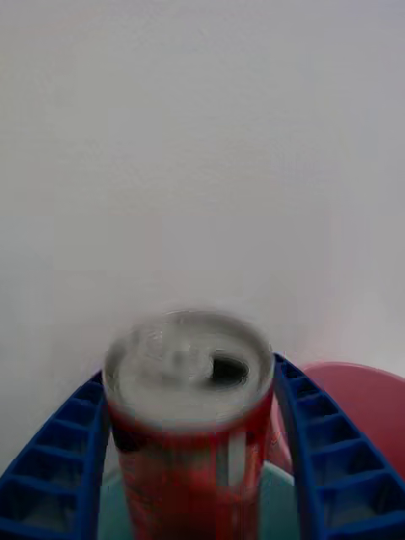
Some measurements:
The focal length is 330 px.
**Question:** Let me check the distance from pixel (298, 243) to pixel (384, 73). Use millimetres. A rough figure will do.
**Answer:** The actual distance between pixel (298, 243) and pixel (384, 73) is close to 140 mm.

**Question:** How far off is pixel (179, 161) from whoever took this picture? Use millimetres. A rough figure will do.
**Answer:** Along the camera's viewing axis, pixel (179, 161) is 191 mm out.

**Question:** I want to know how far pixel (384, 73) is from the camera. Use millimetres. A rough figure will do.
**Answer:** From the look of it, pixel (384, 73) is 244 mm from the camera.

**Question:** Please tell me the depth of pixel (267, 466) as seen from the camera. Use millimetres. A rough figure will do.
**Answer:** From the viewpoint of this photo, pixel (267, 466) is 222 mm away.

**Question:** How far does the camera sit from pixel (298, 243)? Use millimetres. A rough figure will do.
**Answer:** In this image, the depth of pixel (298, 243) is roughly 254 mm.

